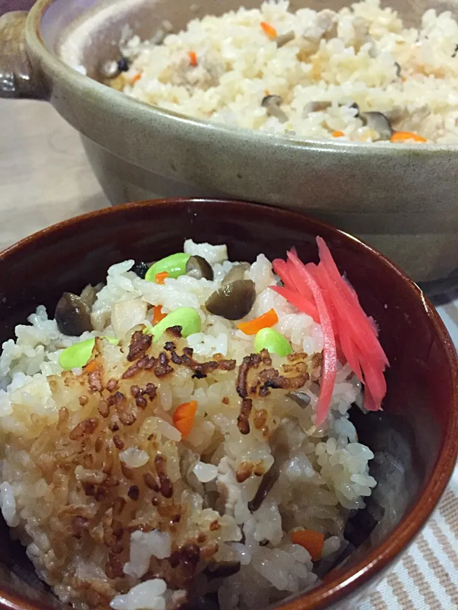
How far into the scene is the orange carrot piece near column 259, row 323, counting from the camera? From where the picture was taken, the orange carrot piece near column 259, row 323 is about 225 millimetres away.
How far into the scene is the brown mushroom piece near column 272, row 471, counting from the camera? From where the picture was taken, the brown mushroom piece near column 272, row 471 is about 200 millimetres away.
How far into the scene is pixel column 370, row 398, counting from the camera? From where the picture was taken, pixel column 370, row 398 is about 221 millimetres away.
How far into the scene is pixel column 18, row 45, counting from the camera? From where the picture was taken, pixel column 18, row 45 is about 285 millimetres away.
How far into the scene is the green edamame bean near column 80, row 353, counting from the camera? From where the picture was taken, the green edamame bean near column 80, row 353 is about 216 millimetres away.
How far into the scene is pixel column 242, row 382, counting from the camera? From where the picture was taken, pixel column 242, row 382 is about 198 millimetres away.
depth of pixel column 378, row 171 The depth of pixel column 378, row 171 is 235 millimetres.
